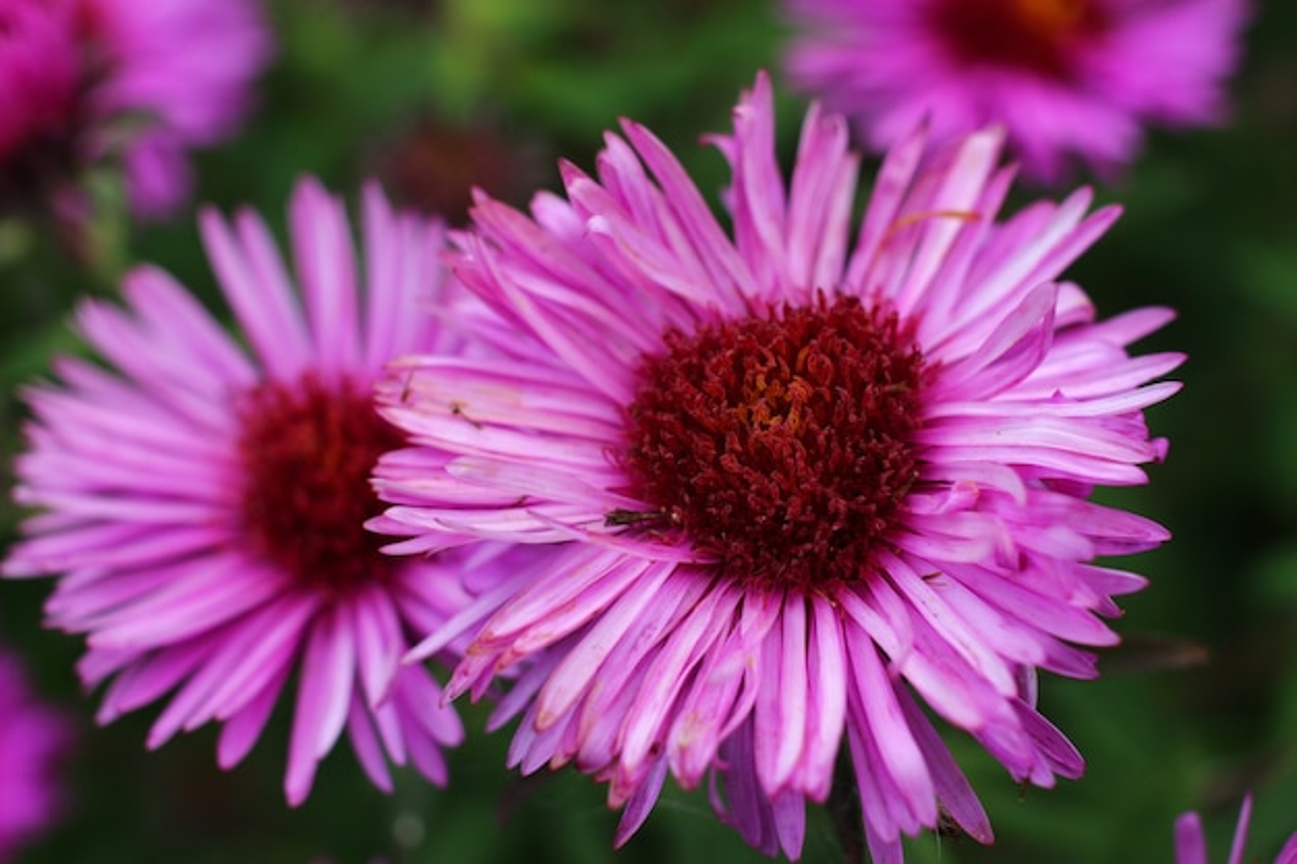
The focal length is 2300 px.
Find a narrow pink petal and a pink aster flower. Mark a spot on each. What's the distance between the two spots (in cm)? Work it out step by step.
Narrow pink petal: pixel (320, 703), depth ~ 12.9 cm
Pink aster flower: pixel (786, 475), depth ~ 11.9 cm
Offset in the image plane ~ 2.9 cm
Depth offset = 12.9 - 11.9 = 1.0 cm
Total distance = sqrt(offset in the image plane**2 + depth offset**2) = sqrt(2.9**2 + 1.0**2) = 3.1 cm
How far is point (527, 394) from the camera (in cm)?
12.2
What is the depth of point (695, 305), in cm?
12.5
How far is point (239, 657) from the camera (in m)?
0.13
